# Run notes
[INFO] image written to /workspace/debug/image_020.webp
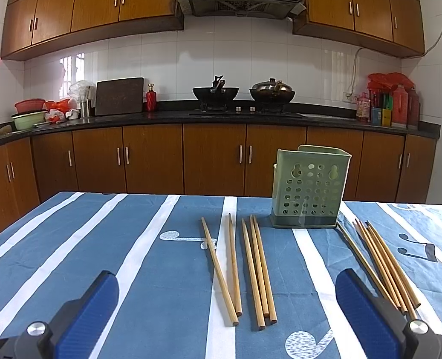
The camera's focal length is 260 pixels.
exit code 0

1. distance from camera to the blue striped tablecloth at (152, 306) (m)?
0.267
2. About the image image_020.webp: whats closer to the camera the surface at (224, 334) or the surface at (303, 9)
surface at (224, 334)
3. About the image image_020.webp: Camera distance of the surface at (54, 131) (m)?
1.517
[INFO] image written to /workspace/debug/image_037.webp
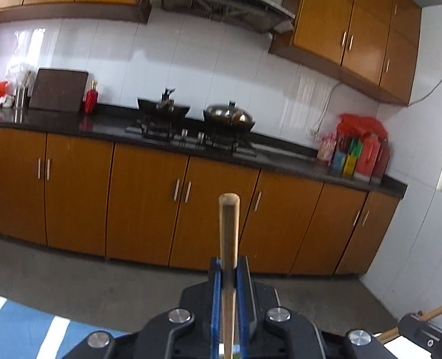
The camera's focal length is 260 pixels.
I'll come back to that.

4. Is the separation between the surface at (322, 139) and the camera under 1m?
No.
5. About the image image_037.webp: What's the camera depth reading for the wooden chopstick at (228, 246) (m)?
0.104
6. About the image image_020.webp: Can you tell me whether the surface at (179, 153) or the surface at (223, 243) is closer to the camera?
surface at (223, 243)
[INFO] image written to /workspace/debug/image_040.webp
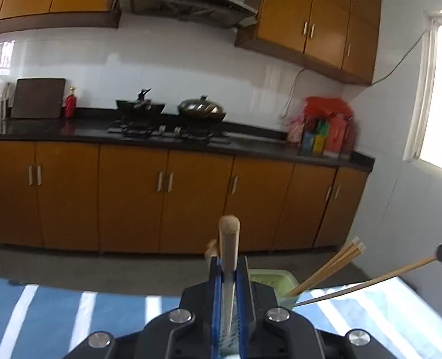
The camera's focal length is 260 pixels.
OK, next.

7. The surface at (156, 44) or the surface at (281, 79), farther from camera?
surface at (281, 79)
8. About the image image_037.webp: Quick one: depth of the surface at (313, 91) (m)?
1.876
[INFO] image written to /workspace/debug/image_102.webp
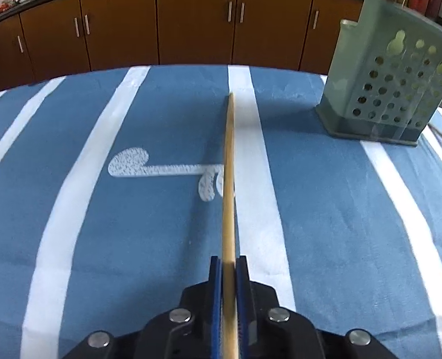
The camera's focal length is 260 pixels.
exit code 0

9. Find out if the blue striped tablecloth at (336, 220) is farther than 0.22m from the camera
No.
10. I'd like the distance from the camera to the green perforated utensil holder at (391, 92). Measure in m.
0.199
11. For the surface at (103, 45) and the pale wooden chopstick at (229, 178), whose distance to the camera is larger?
surface at (103, 45)
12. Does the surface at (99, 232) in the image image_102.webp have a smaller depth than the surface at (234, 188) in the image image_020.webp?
Yes.
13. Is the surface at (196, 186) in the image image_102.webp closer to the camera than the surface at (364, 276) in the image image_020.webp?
Yes.
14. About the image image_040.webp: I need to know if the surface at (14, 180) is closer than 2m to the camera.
Yes.
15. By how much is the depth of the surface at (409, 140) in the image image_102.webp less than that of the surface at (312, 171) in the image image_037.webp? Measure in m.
1.265
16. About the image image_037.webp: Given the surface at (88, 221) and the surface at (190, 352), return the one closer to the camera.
surface at (190, 352)
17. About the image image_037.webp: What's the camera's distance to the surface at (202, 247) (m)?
1.460
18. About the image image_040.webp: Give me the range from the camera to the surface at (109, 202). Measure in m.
1.379
